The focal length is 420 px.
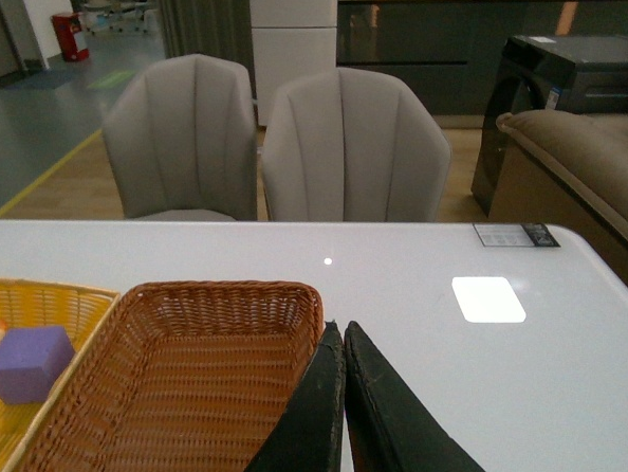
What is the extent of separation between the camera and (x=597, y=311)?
0.609m

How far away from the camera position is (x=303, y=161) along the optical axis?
1065 mm

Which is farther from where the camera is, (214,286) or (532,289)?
(532,289)

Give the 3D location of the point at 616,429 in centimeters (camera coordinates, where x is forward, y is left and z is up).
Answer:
(45.1, -32.6, -20.8)

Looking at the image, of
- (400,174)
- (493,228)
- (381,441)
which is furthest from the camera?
(400,174)

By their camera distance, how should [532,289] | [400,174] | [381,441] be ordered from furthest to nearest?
[400,174] > [532,289] > [381,441]

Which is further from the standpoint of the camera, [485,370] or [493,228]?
[493,228]

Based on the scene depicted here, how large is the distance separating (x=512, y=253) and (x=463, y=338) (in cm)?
25.0

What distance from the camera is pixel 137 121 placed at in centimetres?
119.3

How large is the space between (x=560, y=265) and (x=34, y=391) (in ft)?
2.519

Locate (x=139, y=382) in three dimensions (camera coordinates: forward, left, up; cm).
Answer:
(47.0, 19.8, -16.6)

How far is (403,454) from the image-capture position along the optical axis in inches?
2.41

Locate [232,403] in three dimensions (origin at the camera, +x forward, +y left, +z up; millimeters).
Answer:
(448, 88, -180)

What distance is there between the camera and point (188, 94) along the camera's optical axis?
1.159 meters

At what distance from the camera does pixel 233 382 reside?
0.470 meters

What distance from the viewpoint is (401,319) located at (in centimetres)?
58.2

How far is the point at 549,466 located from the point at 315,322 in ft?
0.895

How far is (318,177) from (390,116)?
0.756 feet

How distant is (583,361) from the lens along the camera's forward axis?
531 millimetres

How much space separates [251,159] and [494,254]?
701mm

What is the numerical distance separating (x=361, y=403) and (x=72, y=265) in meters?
0.734

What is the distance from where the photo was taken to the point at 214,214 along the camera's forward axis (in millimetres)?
1351

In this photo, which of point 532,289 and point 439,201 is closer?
point 532,289
